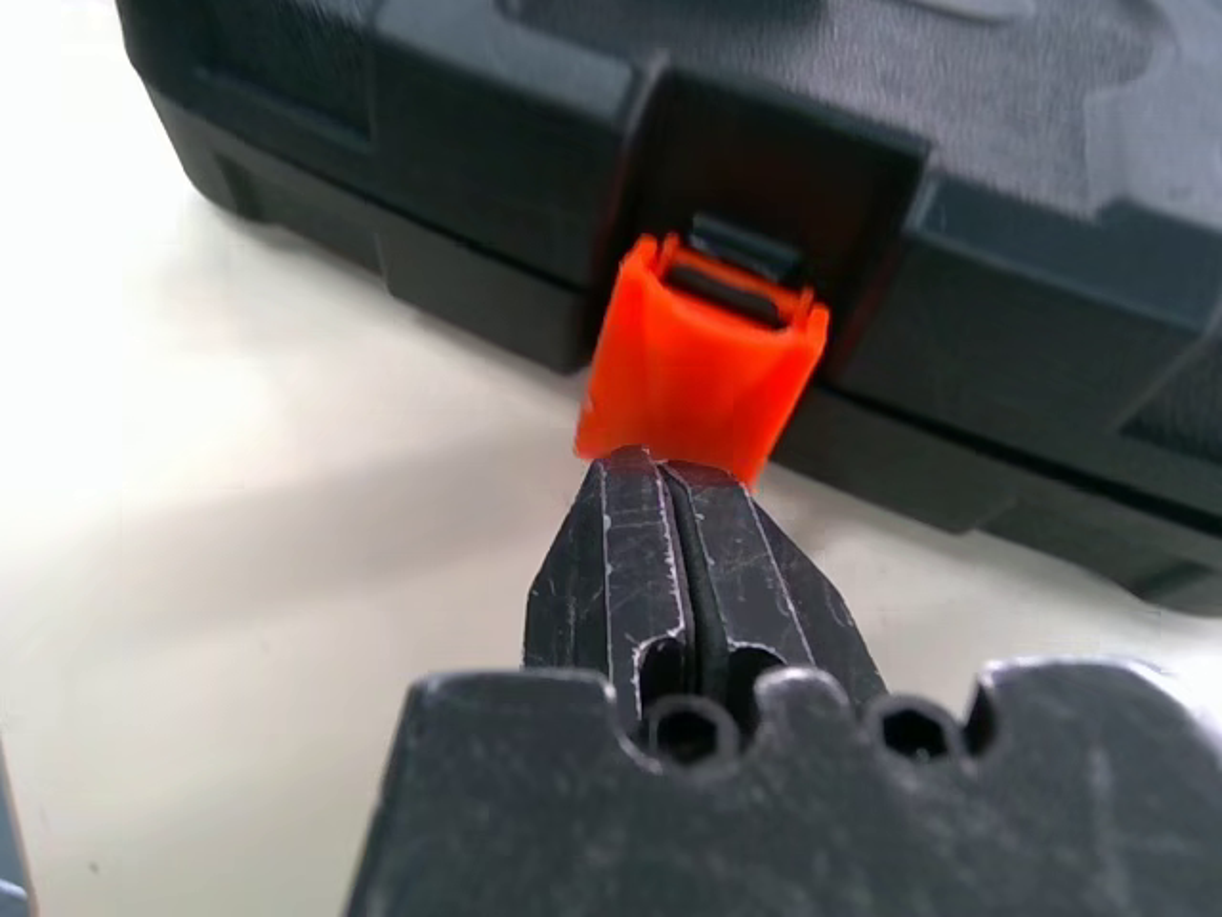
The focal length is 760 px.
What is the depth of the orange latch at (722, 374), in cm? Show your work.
Actual size: about 2.9 cm
Edges: (599, 337), (798, 397)
Apparent size = sqrt((798 - 599)^2 + (397 - 337)^2) = 208 px
Distance from the camera = focal length * actual size / apparent size = 760 * 2.9 / 208 = 10.6 cm
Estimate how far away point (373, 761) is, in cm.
10.6
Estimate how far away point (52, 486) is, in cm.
12.1
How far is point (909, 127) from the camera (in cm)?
9.4
